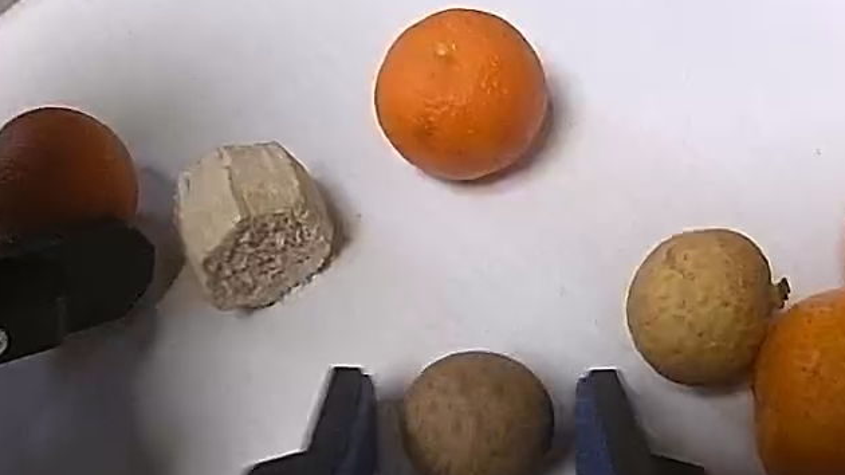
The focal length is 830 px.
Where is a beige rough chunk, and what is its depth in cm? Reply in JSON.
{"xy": [256, 228], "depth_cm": 12.8}
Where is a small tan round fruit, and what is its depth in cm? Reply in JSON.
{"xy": [703, 301], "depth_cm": 11.5}
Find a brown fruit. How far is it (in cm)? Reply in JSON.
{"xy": [55, 168], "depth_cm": 13.1}
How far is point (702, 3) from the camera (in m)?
0.171
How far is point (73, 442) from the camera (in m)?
0.132
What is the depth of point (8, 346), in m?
0.108
